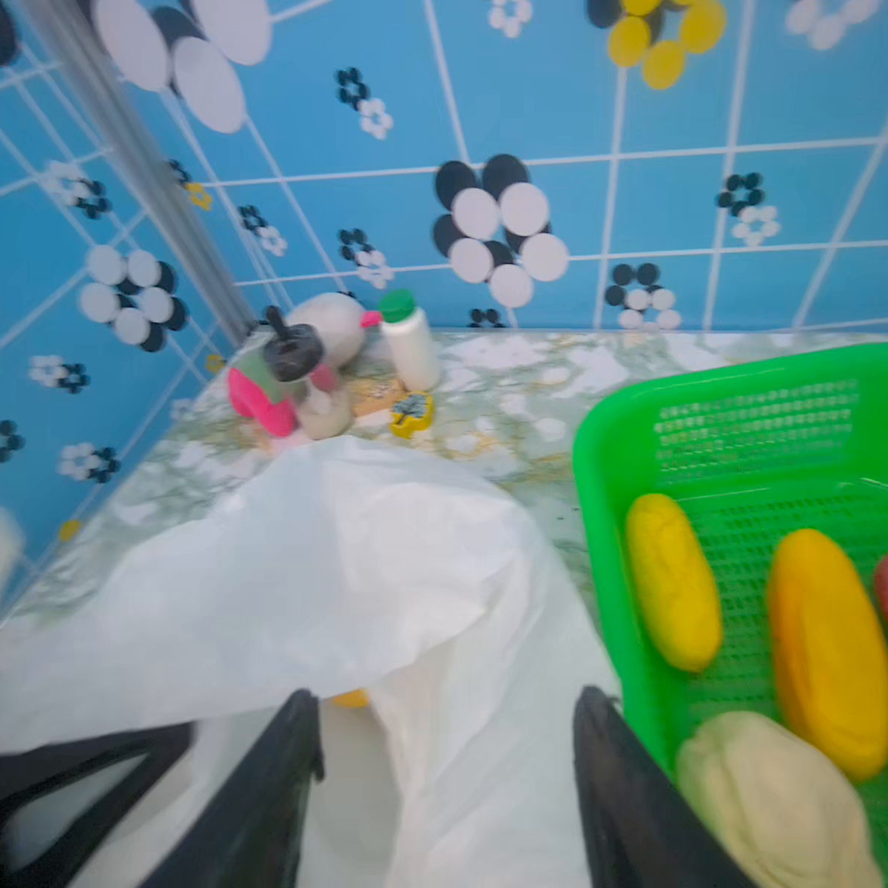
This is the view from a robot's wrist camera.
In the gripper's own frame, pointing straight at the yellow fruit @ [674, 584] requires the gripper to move down.
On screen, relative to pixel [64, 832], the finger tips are higher.
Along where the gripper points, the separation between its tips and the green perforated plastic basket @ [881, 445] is 0.252 m.
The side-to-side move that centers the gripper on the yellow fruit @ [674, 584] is 0.156 m to the right.
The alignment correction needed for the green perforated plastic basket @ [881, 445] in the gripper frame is 0.318 m to the right and 0.076 m down.
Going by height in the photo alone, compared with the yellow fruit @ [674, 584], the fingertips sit lower.
